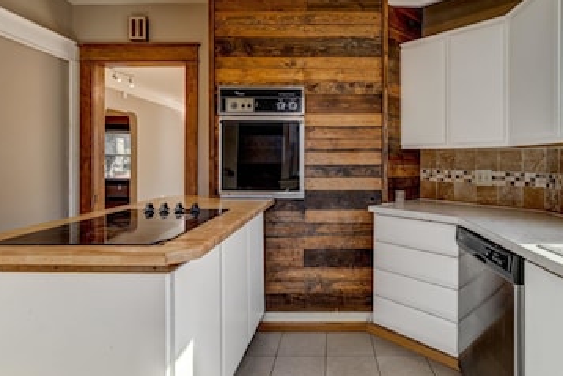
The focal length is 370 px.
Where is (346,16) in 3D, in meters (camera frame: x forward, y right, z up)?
(2.58, 0.49, 1.27)

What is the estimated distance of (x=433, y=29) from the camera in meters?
2.72

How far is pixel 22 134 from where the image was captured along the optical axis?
300cm

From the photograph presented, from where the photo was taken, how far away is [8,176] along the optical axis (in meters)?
2.90

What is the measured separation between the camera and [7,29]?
2.73 meters

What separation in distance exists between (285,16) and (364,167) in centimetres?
125

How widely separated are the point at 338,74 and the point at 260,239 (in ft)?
4.29

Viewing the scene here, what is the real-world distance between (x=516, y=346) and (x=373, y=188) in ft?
4.65

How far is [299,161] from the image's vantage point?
271 centimetres

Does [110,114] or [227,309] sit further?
[110,114]

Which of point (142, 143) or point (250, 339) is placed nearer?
point (250, 339)

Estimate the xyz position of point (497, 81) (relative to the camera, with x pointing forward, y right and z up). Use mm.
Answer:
(2141, 1361, 674)

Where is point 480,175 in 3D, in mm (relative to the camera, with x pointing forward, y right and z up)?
(2554, 1452, 102)

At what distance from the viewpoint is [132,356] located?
126 centimetres

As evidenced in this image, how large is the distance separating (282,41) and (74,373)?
2.23m

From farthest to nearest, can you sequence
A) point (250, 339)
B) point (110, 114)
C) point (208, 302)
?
1. point (110, 114)
2. point (250, 339)
3. point (208, 302)

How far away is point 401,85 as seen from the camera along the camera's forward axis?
2668 millimetres

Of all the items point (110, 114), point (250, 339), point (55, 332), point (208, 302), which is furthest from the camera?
point (110, 114)

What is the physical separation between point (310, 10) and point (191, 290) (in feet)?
6.94

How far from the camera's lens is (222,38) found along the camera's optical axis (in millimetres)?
2683

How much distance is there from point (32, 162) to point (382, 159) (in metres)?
2.73

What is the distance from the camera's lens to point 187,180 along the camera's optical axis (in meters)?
3.45

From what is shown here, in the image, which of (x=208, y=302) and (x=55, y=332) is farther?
(x=208, y=302)
